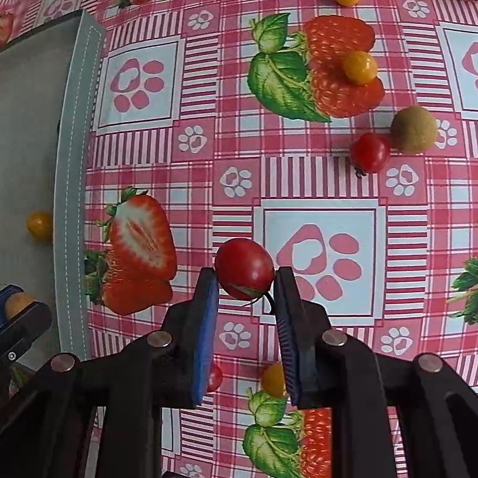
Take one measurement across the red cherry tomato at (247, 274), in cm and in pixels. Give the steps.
Actual size ~ 2.4 cm
Endpoints: (225, 242), (262, 295)
Size in the image = sqrt((262 - 225)**2 + (295 - 242)**2) = 65 px
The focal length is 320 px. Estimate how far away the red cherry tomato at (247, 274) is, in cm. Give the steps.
Depth = focal length * actual size / size in the image = 320 * 2.4 / 65 = 11.8 cm
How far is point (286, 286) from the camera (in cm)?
10.2
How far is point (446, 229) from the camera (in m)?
0.161
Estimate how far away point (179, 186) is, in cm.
20.3
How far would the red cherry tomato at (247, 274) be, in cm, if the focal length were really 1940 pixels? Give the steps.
Depth = focal length * actual size / size in the image = 1940 * 2.4 / 65 = 71.6 cm
